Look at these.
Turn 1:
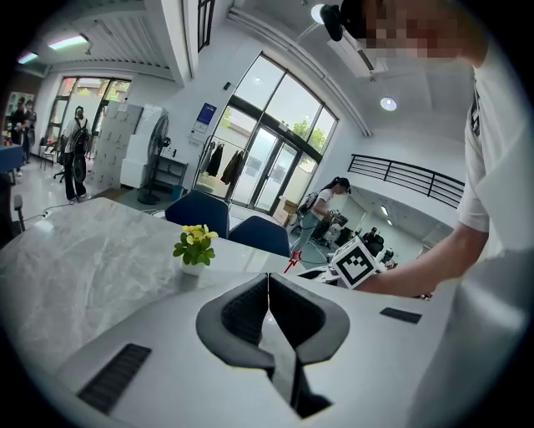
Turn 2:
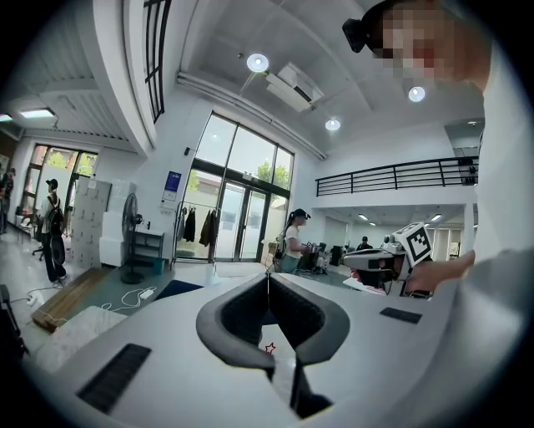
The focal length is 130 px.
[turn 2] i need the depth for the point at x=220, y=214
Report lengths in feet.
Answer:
13.5 ft
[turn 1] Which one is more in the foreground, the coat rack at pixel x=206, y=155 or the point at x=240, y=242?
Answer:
The point at x=240, y=242
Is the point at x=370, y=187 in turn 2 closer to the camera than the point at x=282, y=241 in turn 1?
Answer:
No
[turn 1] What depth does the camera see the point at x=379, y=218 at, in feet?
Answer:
22.1 ft
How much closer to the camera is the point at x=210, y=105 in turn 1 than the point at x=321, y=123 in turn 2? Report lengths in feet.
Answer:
9.2 ft
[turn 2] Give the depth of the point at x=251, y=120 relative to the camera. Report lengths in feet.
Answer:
14.5 ft
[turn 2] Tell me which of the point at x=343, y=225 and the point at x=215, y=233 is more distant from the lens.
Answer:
The point at x=343, y=225
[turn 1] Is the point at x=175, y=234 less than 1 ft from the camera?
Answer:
No
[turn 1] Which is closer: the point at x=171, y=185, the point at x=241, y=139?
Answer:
The point at x=171, y=185
